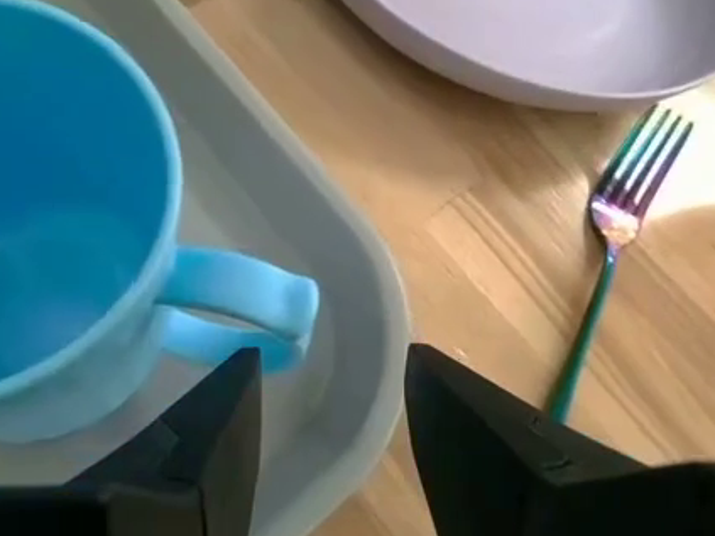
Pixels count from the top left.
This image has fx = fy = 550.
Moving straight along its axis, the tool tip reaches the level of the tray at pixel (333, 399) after 6.4cm.
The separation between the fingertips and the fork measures 22.0cm.
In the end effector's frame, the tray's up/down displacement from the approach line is 5.0cm down.
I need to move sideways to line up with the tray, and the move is 0.8cm to the right.
